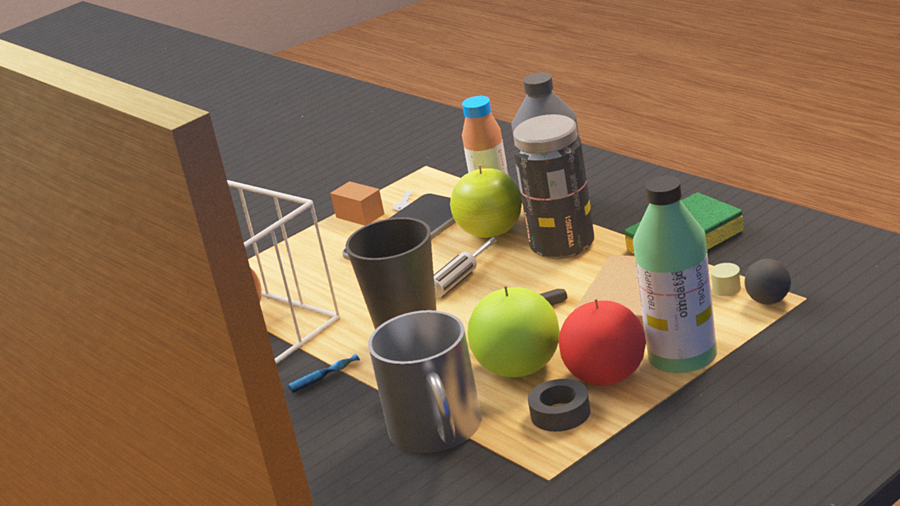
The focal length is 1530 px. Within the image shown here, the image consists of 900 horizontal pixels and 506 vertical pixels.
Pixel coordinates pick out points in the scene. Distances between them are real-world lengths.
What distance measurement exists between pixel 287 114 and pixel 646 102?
5.274ft

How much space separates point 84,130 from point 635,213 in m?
0.98

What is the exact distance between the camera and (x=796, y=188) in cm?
302.5

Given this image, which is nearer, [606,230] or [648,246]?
[648,246]

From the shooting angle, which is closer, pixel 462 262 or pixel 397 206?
pixel 462 262

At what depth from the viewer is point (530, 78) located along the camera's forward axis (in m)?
1.60

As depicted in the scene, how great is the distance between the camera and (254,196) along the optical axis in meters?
1.85

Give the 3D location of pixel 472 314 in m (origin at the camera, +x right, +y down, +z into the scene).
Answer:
(0.021, 0.056, 1.389)

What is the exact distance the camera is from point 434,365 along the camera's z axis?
1284 mm

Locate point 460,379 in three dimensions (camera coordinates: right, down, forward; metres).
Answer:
(0.009, 0.107, 1.306)

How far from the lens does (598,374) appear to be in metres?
1.34

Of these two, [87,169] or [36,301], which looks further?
[36,301]

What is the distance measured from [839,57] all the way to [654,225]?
2393 millimetres

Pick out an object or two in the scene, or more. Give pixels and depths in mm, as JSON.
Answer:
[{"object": "mug", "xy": [426, 387], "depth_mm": 1291}, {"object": "cylinder", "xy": [725, 280], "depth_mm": 1455}]

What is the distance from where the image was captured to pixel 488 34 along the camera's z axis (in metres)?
4.07

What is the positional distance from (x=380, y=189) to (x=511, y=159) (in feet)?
0.52

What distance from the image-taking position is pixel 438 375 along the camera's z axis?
1.29 meters

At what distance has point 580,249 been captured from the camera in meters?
1.58
